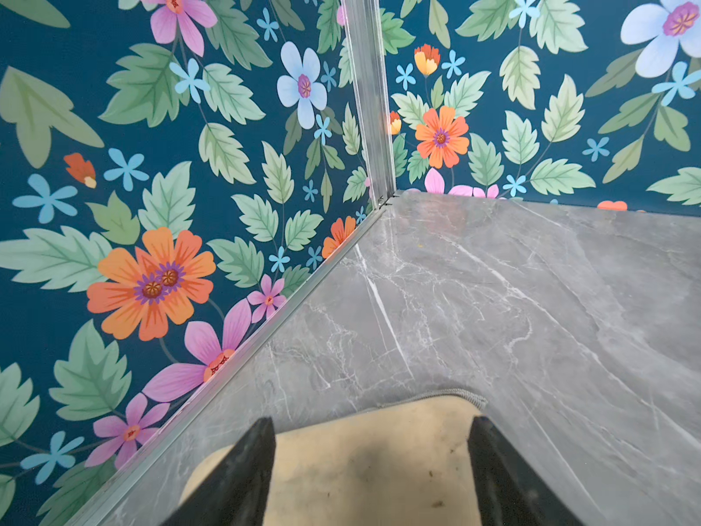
The remaining forward travel before the fingers are even with the beige loaf at column 366, row 465 is 3.0 centimetres.
Relative to where the jaws point in the wrist view, the beige loaf at column 366, row 465 is 6.4 centimetres down.
The lateral shift required before the jaws line up with the beige loaf at column 366, row 465 is 0.3 centimetres to the left.
